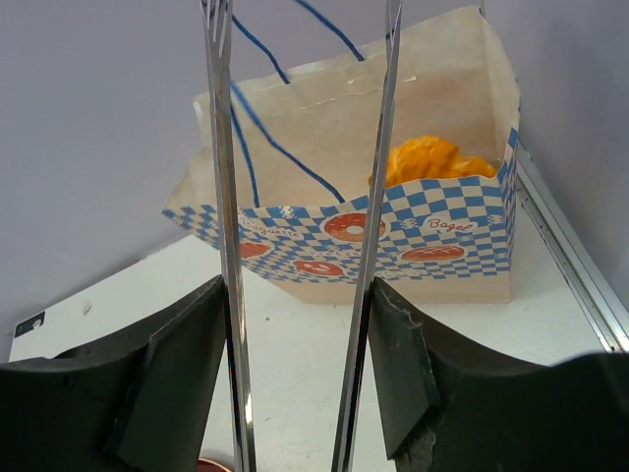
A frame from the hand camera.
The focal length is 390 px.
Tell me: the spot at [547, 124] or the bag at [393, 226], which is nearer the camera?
the bag at [393, 226]
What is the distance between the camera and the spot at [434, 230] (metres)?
It's about 0.282 m away.
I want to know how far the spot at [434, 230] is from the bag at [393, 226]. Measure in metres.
Estimated: 0.031 m.
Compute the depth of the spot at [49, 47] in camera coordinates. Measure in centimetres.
42.3 cm.
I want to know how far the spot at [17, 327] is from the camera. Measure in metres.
Its depth is about 0.926 m.
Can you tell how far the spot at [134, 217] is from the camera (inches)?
27.2 in from the camera.
